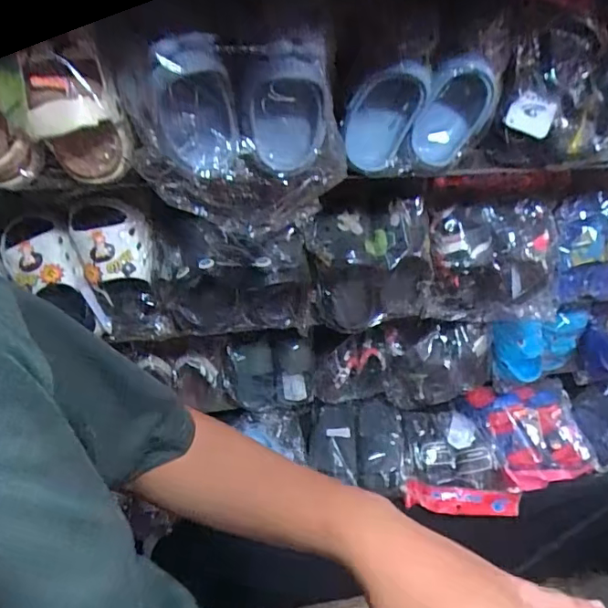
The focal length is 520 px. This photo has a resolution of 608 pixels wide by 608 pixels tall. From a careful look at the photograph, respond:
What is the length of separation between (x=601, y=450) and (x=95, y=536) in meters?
0.960

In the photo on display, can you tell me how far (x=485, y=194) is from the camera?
2.388 feet

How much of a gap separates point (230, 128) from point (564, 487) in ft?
2.835

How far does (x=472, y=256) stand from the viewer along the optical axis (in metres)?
0.699

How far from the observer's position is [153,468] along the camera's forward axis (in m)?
0.410

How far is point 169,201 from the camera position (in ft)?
1.755

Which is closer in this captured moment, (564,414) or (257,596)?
(257,596)

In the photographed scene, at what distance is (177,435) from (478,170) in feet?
1.436

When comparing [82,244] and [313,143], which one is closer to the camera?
[313,143]

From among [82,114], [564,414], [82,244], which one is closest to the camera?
[82,114]

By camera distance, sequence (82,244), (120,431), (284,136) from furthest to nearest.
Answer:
(82,244) → (284,136) → (120,431)

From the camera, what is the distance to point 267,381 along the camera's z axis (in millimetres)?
870

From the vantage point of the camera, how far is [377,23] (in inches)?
18.47

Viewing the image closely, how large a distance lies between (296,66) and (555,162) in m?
0.335

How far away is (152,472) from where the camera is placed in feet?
1.335

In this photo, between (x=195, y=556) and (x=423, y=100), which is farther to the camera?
(x=195, y=556)

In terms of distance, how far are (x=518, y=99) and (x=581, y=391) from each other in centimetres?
70.2

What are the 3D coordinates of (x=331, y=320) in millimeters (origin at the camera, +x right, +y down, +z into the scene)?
(39, 23, 720)

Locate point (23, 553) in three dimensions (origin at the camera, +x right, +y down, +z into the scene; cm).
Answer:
(-12.2, 10.8, 22.4)

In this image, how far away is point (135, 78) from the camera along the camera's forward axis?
1.560 ft

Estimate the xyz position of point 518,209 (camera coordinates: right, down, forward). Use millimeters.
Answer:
(294, -129, 708)

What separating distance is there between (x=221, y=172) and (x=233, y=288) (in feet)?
0.565

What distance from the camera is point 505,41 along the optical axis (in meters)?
0.546
